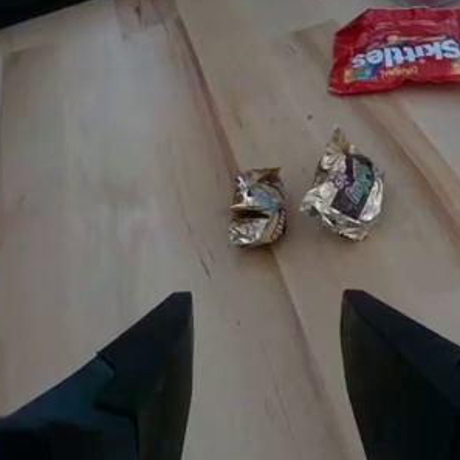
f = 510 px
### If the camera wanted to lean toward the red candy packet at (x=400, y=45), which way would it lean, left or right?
Right.

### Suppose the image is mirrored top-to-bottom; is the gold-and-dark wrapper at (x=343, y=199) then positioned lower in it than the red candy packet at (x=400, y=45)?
No.

